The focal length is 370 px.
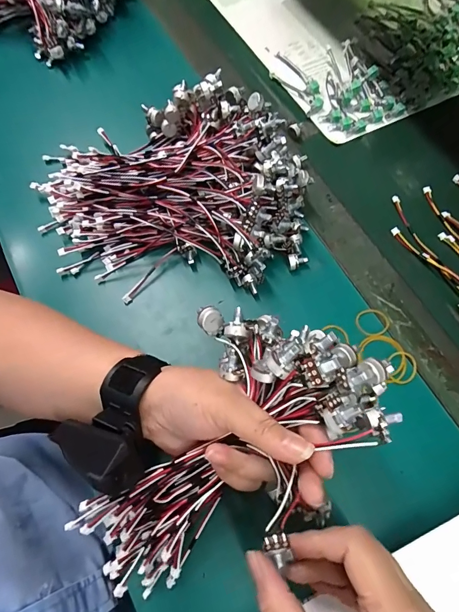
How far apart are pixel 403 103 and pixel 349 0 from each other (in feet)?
0.79

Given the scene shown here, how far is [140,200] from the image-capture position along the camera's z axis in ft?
1.25

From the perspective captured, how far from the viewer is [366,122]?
1.556 ft

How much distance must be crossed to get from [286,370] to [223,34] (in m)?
0.54

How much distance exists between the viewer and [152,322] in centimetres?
36.7

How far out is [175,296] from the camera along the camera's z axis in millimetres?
376

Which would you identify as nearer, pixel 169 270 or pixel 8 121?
pixel 169 270

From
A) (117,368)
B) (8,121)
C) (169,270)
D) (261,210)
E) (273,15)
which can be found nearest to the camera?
(117,368)

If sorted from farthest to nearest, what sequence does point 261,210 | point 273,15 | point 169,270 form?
point 273,15, point 169,270, point 261,210

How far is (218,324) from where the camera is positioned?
0.820 feet

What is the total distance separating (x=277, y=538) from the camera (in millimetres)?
205

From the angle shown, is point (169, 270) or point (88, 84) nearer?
point (169, 270)

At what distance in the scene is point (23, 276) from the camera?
0.40m

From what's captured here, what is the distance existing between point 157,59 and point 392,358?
0.49 metres

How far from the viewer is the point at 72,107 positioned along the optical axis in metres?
0.49

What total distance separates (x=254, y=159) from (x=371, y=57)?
0.975 ft

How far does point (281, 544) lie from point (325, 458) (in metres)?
0.06

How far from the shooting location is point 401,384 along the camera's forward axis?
13.00 inches

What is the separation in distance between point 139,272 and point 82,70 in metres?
0.29

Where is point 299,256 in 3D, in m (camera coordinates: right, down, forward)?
(0.072, -0.049, 0.379)

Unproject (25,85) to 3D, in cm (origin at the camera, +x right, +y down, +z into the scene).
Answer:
(-26.2, -28.1, 50.8)

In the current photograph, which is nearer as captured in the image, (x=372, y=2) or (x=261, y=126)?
(x=261, y=126)

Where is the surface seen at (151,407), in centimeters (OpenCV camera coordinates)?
(-5.3, 7.0, 24.6)
